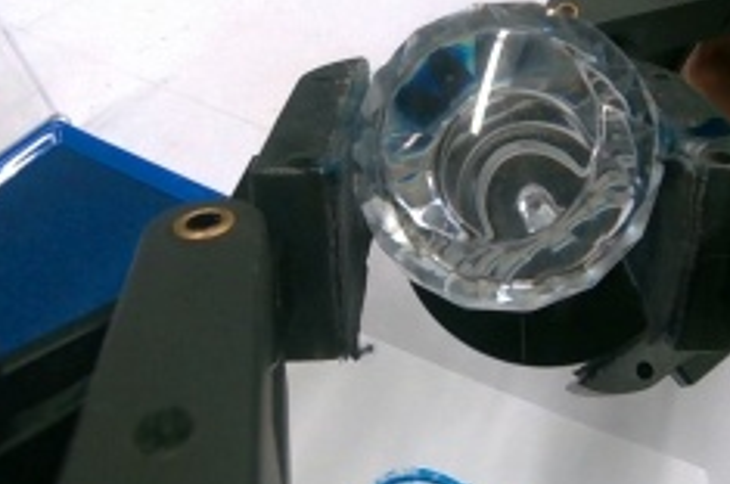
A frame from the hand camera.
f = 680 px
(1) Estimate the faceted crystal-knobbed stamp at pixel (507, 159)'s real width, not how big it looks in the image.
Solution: about 0.038 m
